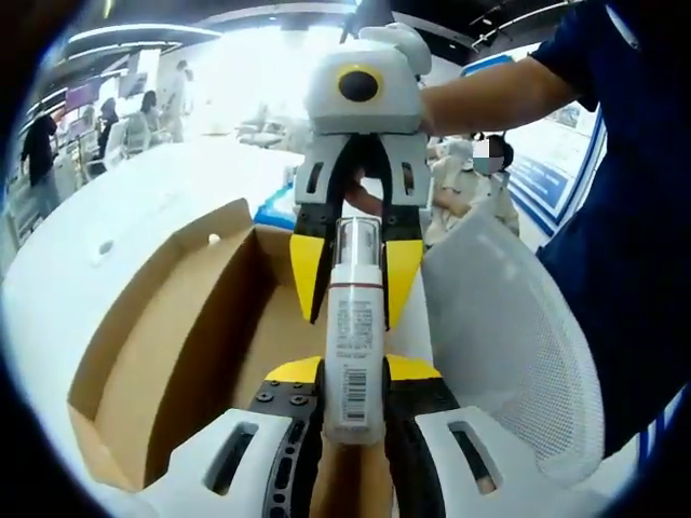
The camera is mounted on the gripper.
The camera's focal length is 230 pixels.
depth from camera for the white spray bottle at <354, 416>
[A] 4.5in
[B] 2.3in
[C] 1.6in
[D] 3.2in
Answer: D
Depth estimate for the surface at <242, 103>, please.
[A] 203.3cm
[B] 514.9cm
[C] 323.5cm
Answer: A
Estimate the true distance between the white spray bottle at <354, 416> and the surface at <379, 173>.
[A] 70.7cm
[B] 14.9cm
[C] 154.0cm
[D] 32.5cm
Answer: B
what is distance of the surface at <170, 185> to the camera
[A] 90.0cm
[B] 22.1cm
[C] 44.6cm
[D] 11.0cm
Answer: C
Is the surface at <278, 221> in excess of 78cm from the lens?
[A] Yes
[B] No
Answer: B
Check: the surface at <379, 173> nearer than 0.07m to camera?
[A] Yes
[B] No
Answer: B
